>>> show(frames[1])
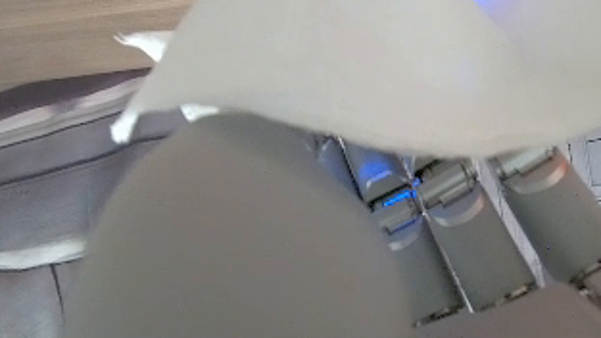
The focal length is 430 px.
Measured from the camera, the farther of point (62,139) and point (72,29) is point (62,139).
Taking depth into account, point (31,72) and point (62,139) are 4 in apart.
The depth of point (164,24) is 19 in.
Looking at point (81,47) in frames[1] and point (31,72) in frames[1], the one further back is point (31,72) in frames[1].
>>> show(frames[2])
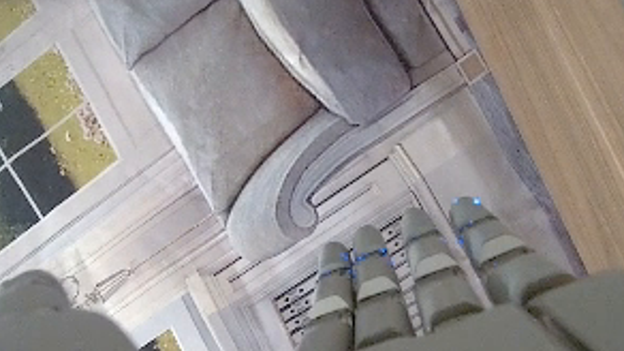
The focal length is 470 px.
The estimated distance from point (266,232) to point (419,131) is 8 in.
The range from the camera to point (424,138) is 20 in.
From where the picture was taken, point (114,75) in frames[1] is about 25 in away.
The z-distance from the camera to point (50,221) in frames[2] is 23 in.
